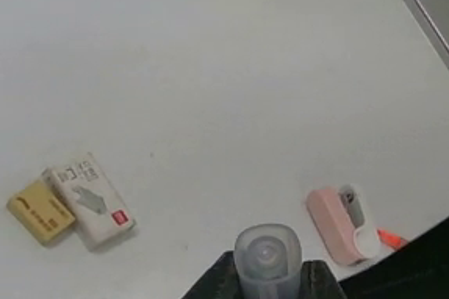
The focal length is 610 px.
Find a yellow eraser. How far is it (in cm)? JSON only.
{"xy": [38, 208], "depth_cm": 34.7}
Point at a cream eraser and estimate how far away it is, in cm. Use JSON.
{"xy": [79, 182], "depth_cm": 36.4}
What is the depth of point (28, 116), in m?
0.38
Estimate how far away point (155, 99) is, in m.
0.44
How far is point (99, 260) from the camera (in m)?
0.37
